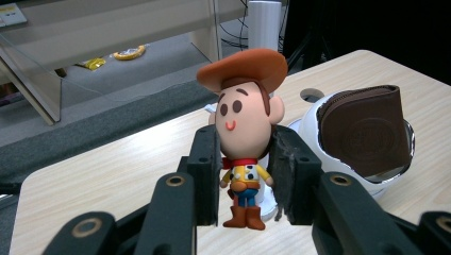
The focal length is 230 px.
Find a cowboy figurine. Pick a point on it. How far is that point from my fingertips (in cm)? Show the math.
Where the fingertips would meet: pixel (245, 142), depth: about 11.4 cm
Cowboy figurine: pixel (246, 75), depth: about 9.5 cm
Forward = object depth - fingertip depth = 9.5 - 11.4 = -1.9 cm
Right of the fingertips: about -0.1 cm
Down from the fingertips: about -2.9 cm
Total distance = sqrt(forward^2 + right^2 + down^2) = sqrt((-1.9)^2 + (-0.1)^2 + (-2.9)^2) = 3.5 cm
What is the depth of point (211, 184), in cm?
7.6
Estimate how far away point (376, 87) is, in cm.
24.7
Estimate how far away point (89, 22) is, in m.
1.244
